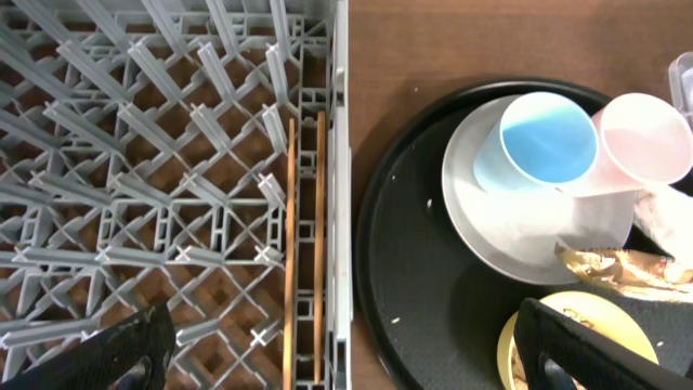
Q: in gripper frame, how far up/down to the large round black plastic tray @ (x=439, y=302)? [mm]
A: 158 millimetres down
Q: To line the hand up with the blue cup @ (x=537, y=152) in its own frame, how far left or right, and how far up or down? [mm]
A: 165 millimetres to the right, 28 millimetres down
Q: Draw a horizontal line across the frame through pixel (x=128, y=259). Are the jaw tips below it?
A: Yes
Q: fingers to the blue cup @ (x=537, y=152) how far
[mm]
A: 276 millimetres
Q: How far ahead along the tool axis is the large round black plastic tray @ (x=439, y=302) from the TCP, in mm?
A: 176 millimetres
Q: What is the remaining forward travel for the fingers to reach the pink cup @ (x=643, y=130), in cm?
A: 20.3 centimetres
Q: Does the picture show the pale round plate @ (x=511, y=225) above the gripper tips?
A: Yes
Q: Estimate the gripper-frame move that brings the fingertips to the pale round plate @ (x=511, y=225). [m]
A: 0.160 metres to the right, 0.105 metres down, 0.223 metres forward
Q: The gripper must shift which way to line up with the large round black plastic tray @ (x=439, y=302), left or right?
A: Right
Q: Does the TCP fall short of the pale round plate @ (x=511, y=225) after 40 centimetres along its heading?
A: No
